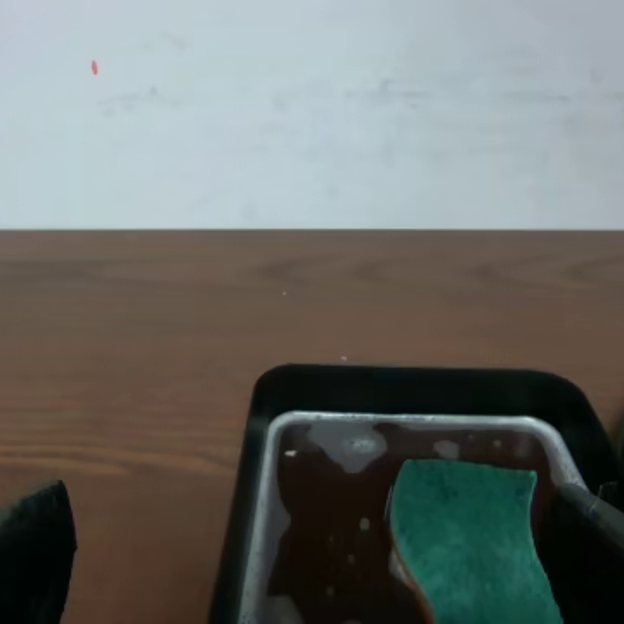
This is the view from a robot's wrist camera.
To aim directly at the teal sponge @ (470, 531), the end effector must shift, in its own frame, down.
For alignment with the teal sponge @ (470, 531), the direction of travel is right.
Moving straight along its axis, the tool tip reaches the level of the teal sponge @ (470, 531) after 10.9 cm.
